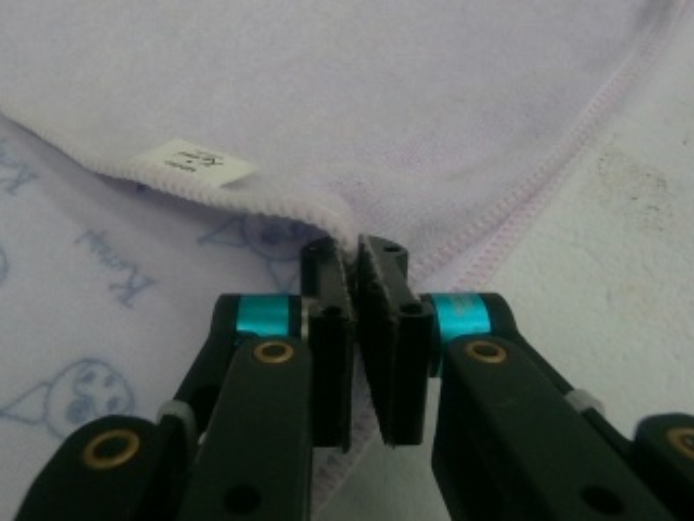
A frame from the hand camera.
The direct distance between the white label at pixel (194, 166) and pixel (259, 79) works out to 0.058 m.
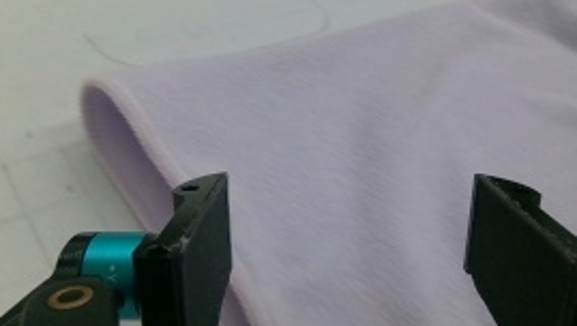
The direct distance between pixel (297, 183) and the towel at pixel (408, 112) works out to 0.087 m.
